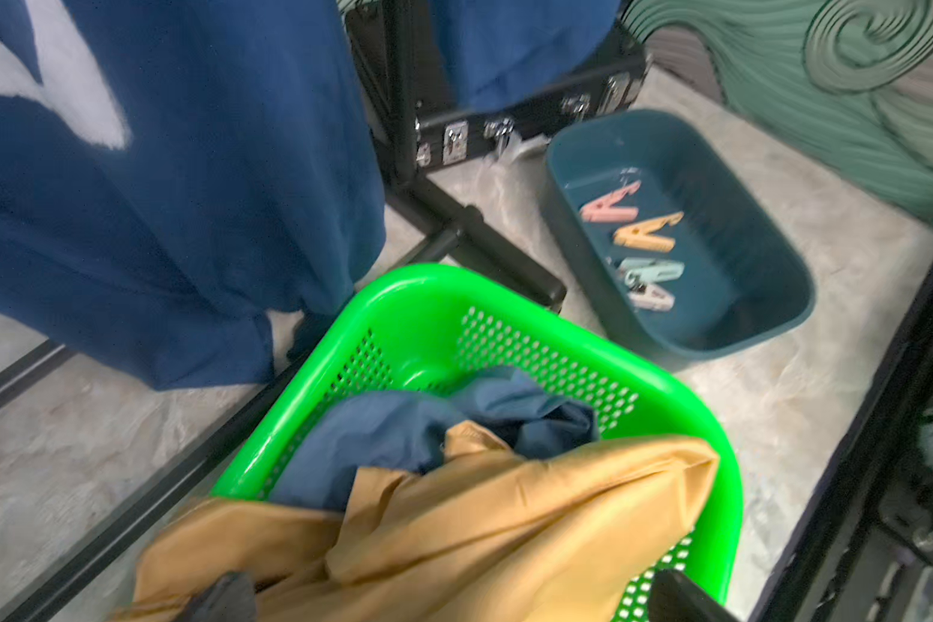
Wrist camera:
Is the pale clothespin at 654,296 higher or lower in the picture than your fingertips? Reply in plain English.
The pale clothespin at 654,296 is higher in the picture.

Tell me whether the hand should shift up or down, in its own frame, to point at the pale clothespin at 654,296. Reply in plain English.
In the gripper frame, pointing straight at the pale clothespin at 654,296 requires the gripper to move down.

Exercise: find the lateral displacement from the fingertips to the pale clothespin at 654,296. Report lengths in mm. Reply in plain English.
Maybe 197 mm right.

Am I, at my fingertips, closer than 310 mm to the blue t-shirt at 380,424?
Yes.

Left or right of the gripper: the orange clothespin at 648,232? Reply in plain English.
From what I can see, right.

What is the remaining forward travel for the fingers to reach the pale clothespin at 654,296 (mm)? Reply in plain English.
308 mm in the pointing direction.

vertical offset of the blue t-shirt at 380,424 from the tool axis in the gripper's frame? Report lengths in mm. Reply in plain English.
The gripper's vertical error to the blue t-shirt at 380,424, expressed in its own frame, is 55 mm down.

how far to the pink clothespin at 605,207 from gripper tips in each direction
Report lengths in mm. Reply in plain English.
Travel 167 mm right, 25 mm up and 390 mm forward.

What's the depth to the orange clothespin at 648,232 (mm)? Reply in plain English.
It's roughly 428 mm from the lens.

